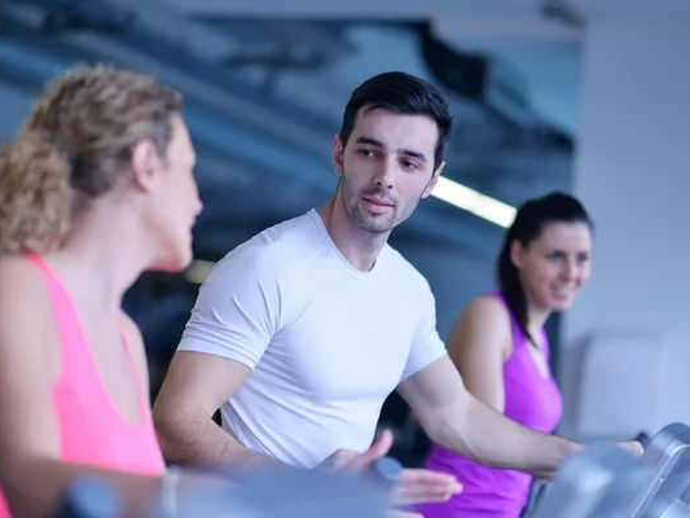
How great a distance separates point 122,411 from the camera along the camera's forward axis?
1461 millimetres

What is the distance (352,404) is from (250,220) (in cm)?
897

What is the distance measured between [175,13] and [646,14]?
3.18m

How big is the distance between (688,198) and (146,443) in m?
4.54

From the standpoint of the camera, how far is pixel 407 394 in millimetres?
2701

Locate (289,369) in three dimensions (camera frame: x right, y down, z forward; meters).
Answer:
(-0.10, 0.21, 2.32)

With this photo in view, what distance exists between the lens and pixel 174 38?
8.39 meters

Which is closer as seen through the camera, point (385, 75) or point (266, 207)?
point (385, 75)

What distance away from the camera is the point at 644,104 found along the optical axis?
5.71m

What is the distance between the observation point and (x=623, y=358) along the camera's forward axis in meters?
5.57

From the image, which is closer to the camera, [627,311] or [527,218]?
[527,218]

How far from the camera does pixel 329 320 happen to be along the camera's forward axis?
7.71 ft

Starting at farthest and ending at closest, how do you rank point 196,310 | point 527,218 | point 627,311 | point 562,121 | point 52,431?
point 562,121
point 627,311
point 527,218
point 196,310
point 52,431

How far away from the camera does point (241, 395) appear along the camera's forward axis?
236cm

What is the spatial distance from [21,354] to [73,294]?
0.14 m

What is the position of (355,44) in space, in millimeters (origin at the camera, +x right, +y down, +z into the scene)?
(70, -1440, 8298)

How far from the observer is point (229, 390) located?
7.20ft

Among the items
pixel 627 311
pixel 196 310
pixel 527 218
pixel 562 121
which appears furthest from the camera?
pixel 562 121

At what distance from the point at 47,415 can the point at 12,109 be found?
830 centimetres

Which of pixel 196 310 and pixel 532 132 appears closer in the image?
pixel 196 310

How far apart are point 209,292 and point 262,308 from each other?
0.10 metres

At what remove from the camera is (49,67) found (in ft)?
28.8

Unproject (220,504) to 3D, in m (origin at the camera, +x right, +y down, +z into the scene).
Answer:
(-0.09, 0.17, 0.88)
